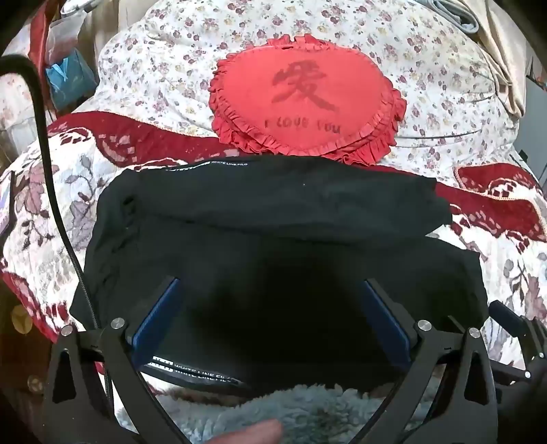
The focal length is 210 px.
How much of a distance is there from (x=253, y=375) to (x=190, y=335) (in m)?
0.068

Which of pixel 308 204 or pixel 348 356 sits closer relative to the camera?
pixel 348 356

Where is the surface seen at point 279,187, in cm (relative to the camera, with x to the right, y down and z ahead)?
(1.1, -4.6, 26.4)

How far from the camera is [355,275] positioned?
20.2 centimetres

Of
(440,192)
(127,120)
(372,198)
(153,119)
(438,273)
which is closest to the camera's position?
(438,273)

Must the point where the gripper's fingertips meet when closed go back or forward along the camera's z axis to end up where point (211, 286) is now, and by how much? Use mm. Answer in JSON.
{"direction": "forward", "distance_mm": 60}

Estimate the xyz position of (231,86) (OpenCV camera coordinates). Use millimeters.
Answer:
(-79, -277, 357)

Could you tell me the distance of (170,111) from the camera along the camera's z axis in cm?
45.8

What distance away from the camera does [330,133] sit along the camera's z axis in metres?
0.341

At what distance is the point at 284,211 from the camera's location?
229mm

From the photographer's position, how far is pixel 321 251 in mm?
216

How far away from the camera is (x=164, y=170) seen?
28.8 centimetres

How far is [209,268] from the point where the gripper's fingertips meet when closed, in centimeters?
9.3

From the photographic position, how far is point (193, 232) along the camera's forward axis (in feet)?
0.724

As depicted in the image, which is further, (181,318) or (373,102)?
(373,102)

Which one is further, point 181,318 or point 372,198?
point 372,198

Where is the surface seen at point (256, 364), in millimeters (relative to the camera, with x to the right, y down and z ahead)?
(-13, 125, 157)

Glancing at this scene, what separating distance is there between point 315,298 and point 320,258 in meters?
0.043

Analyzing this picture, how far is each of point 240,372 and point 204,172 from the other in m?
0.256

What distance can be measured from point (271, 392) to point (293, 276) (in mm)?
117

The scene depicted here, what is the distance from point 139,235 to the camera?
0.217 metres

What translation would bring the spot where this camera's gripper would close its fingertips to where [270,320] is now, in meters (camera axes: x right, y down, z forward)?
(0.000, 0.053, 0.047)

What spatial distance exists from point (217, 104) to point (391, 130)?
1.298 ft

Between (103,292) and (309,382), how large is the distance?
0.229 meters

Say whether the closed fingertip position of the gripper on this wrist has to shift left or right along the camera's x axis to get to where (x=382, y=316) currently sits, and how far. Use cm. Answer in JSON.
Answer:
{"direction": "right", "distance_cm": 5.2}

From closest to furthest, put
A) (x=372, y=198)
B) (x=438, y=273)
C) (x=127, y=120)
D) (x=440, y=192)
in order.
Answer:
(x=438, y=273)
(x=372, y=198)
(x=440, y=192)
(x=127, y=120)

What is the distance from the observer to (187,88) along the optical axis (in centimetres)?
44.4
